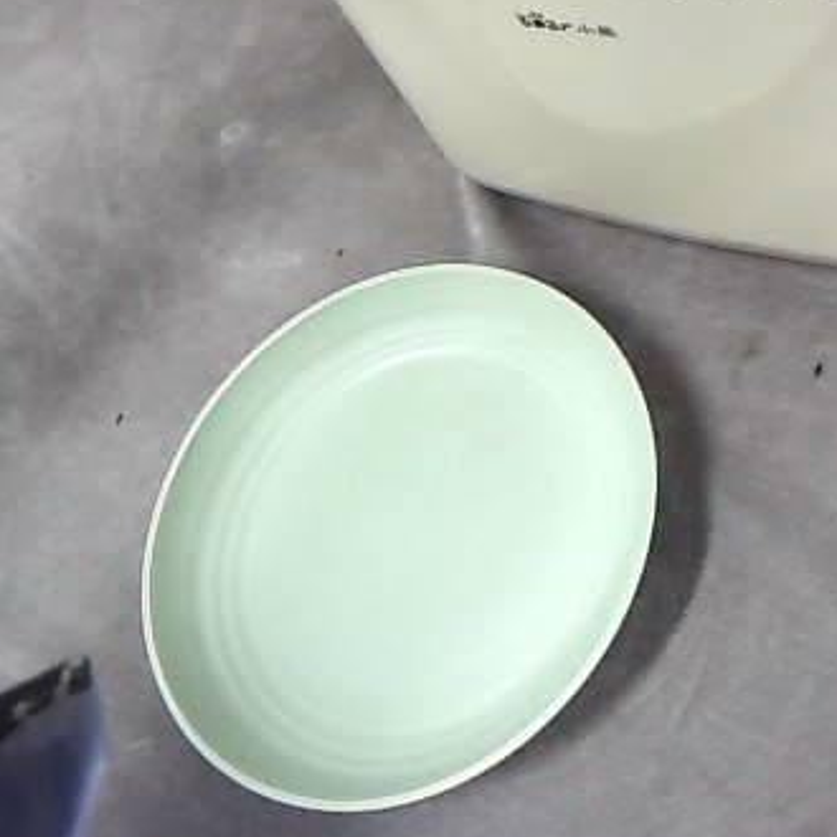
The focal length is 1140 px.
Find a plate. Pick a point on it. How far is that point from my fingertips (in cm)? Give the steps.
Where the fingertips would meet: pixel (503, 688), depth ≈ 13.4 cm
Plate: pixel (402, 528), depth ≈ 41.1 cm
Forward = object depth − fingertip depth = 41.1 − 13.4 = 27.7 cm
Right of the fingertips ≈ -3.7 cm
Down from the fingertips ≈ -0.4 cm
Straight-line distance = √(forward² + right² + down²) = √(27.7² + (-3.7)² + (-0.4)²) = 27.9 cm
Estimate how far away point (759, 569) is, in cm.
36.0
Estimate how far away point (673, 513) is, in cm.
37.9
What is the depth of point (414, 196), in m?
0.483
